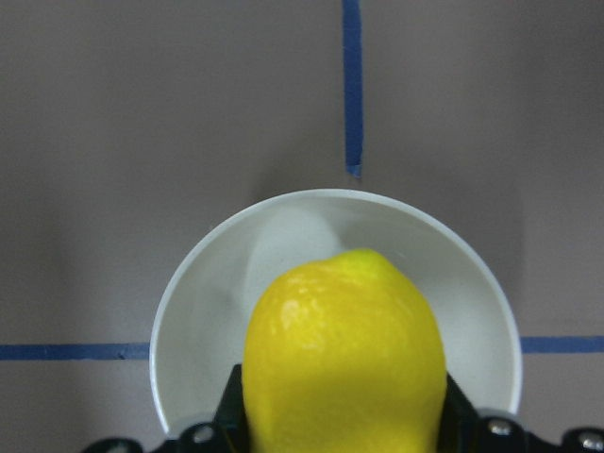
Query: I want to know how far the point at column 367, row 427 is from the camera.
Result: 13.0 cm
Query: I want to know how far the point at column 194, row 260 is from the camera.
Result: 21.1 cm
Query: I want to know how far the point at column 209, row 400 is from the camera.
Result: 22.4 cm
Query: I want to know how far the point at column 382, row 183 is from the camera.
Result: 24.0 cm
